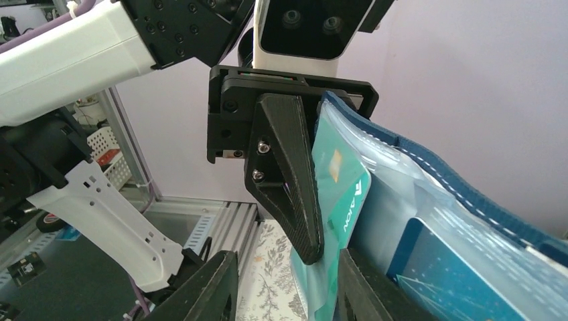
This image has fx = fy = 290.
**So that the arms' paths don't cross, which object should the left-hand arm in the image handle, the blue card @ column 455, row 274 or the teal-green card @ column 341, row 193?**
the teal-green card

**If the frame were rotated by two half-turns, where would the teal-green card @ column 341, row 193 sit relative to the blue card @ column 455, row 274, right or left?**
left

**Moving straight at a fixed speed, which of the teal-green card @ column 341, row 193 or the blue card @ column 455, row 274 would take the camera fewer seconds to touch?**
the blue card

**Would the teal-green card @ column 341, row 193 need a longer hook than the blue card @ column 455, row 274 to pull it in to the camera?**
yes

